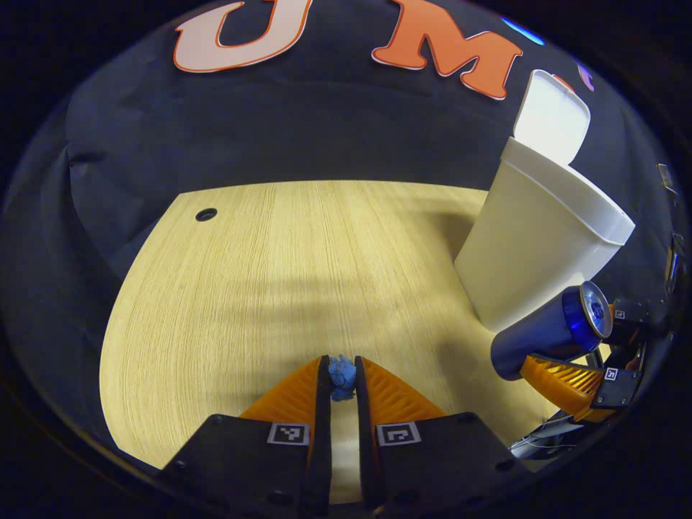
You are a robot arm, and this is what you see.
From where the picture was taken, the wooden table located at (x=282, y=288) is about 279 mm away.
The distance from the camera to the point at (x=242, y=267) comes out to 298 mm.
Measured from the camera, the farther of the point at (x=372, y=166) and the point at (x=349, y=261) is the point at (x=372, y=166).
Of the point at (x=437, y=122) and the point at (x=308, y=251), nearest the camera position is the point at (x=308, y=251).
